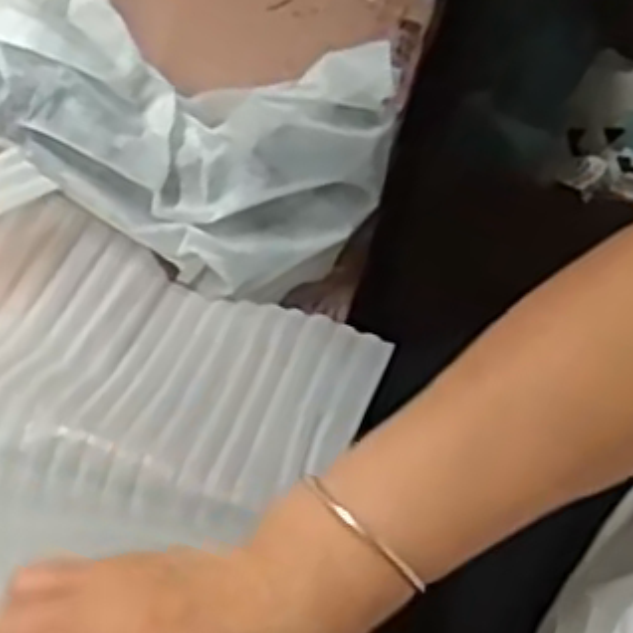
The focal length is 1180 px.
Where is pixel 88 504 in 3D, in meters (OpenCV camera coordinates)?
(-0.101, 0.083, 0.513)

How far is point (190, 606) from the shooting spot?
380 millimetres

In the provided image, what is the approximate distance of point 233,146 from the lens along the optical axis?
1.931 ft

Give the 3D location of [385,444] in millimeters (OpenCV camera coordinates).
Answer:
(23, 45, 420)

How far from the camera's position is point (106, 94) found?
59.5cm

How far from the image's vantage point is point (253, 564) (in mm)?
409

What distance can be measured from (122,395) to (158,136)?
0.479 feet

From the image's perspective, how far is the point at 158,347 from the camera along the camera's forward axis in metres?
0.574

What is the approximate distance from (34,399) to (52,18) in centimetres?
20.0

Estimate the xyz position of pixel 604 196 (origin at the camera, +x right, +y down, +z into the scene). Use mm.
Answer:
(230, -97, 999)

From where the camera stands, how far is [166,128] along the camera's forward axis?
0.607 m

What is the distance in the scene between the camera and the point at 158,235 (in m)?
0.596

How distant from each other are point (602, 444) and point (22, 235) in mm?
307

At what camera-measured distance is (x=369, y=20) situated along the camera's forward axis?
0.713m

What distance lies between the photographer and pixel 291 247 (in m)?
0.606
